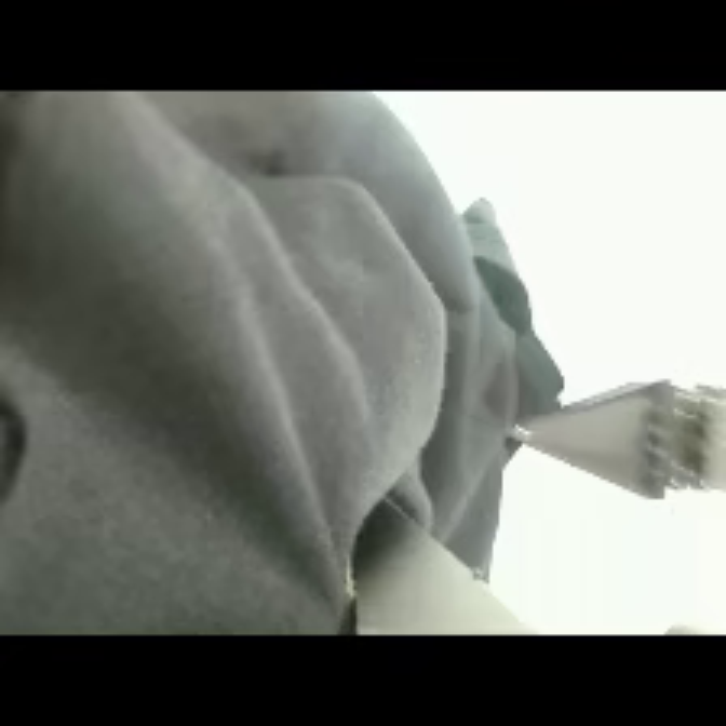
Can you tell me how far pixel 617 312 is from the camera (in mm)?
527

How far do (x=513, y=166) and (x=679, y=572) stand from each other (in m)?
0.406

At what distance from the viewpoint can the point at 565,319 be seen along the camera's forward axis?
1.571 ft

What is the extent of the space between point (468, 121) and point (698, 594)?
0.504 metres

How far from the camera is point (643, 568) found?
597 millimetres

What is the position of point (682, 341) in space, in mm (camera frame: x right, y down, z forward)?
(264, -26, 598)

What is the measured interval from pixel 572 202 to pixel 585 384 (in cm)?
11.7

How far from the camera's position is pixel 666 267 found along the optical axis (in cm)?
55.9

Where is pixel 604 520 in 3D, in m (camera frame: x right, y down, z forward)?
(0.185, 0.101, 0.542)

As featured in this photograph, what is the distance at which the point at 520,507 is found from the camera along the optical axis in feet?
1.515

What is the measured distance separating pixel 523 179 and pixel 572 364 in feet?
0.416

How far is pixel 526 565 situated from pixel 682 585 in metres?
0.258

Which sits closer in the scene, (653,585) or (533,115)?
(533,115)

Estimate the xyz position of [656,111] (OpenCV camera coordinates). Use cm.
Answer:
(20.2, -16.8, 49.5)

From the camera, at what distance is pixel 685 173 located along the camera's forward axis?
0.536 metres

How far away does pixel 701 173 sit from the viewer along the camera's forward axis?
548 mm

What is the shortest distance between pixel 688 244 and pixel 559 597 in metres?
0.272

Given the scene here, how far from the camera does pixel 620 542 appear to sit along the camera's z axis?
22.21 inches

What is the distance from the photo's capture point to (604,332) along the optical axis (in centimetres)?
51.6
